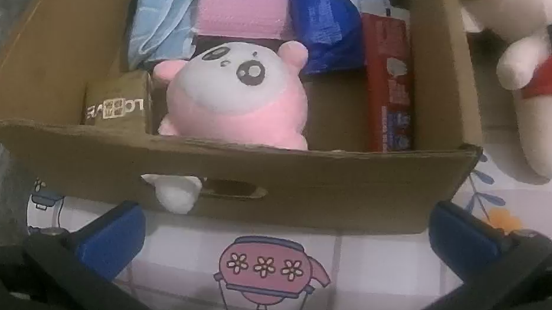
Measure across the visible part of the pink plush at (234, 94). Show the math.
Physical span: about 9.3 cm
Edge pixels: (166, 93), (306, 96)
Apparent span = sqrt((306 - 166)^2 + (96 - 93)^2) = 140 px
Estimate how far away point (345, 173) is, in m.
0.22
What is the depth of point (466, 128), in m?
0.20
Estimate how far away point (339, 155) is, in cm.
20.8
